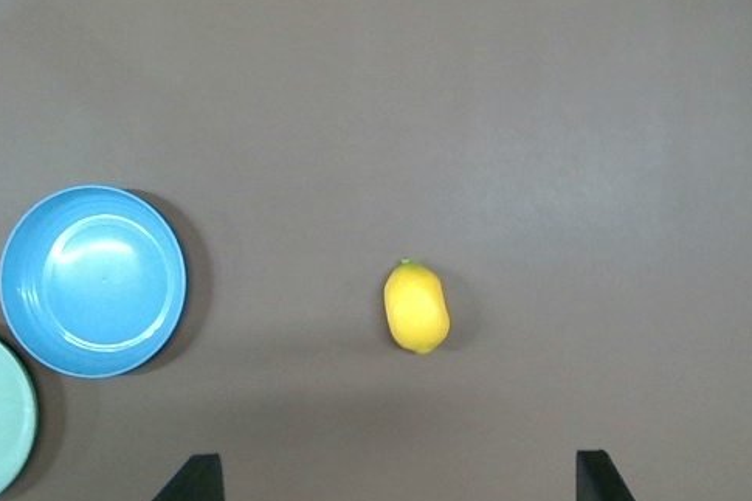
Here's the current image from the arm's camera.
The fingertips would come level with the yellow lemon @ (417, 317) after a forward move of 38.7cm.
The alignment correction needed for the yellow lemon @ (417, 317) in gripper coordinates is 0.7cm to the left and 5.5cm down.
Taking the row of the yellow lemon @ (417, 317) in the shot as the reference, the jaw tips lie below it.
